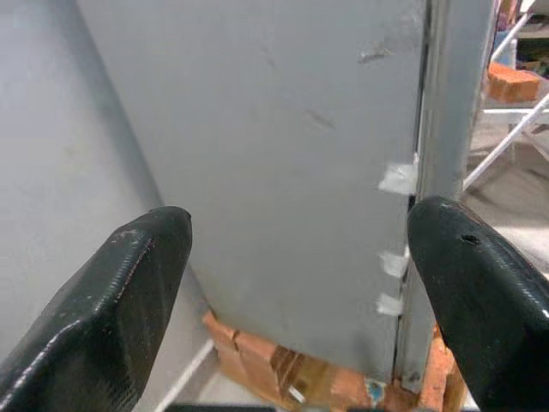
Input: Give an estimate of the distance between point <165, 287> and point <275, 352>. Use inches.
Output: 27.7 in
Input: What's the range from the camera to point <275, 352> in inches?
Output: 28.5 in
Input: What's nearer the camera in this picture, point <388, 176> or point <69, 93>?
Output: point <388, 176>
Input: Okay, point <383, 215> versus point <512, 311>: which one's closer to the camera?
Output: point <512, 311>
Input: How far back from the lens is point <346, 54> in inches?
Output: 11.5 in
